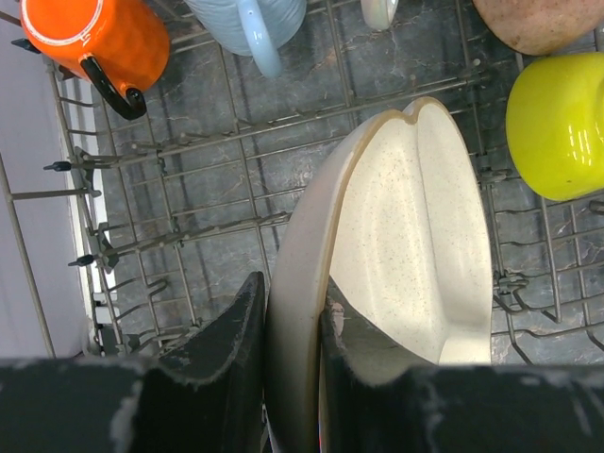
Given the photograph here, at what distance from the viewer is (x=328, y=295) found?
0.357ft

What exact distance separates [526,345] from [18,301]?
1.783ft

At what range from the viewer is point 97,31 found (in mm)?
300

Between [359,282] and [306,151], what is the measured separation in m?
0.28

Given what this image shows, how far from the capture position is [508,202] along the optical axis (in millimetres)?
400

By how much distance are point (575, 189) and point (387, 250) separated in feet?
0.69

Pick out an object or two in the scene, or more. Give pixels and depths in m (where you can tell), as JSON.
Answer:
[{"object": "cream three-section plate", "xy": [411, 237], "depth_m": 0.172}, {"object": "light-blue mug", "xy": [254, 19]}, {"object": "orange mug", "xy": [93, 39], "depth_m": 0.302}]

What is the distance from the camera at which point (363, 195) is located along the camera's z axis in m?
0.16

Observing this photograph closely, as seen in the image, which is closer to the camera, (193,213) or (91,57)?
(91,57)

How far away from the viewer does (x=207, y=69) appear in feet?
1.39

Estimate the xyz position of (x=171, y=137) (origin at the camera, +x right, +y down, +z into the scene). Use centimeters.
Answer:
(-14.2, -9.6, 43.9)

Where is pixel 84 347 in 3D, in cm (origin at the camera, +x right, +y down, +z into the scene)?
(-28.2, 15.7, 52.1)

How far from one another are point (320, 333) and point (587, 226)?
0.41 m

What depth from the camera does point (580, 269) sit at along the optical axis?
392 millimetres

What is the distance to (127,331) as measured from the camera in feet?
1.56

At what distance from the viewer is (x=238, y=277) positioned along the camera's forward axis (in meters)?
0.45

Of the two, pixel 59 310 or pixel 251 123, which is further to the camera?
pixel 59 310
